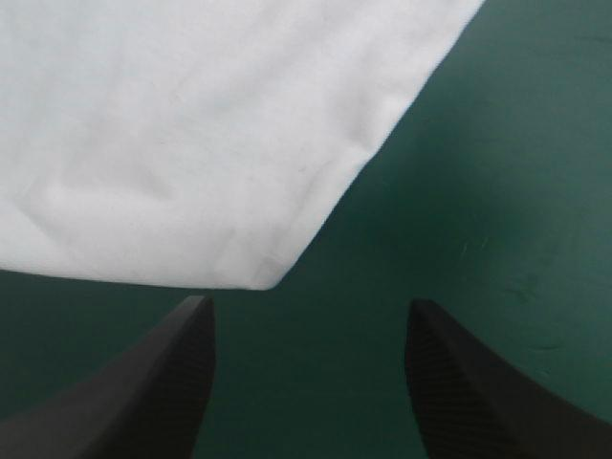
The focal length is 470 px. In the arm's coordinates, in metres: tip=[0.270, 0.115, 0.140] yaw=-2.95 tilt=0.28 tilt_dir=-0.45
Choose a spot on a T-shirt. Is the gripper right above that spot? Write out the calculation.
T-shirt: at (192, 124)
Going straight down, the gripper lands at: (344, 262)
Offset right in the picture ≈ -0.059 m
Offset up in the picture ≈ 0.050 m
Picture right, in the arm's axes = (cos(yaw), sin(yaw)) = (cos(-2.95), sin(-2.95)) = (-0.982, -0.190)
Picture up, in the arm's axes = (-sin(yaw), cos(yaw)) = (0.190, -0.982)
Move = offset right × picture right + offset up × picture up = -0.059 × (-0.982, -0.190) + 0.050 × (0.190, -0.982) = (0.067, -0.038) m
New position = tip + move = (0.270, 0.115) + (0.067, -0.038) = (0.337, 0.077) m
Distance to move = √(0.067² + (-0.038)²) = 0.077 m
Lined up (within 0.02 m)? 0.077 ≥ 0.02, so no
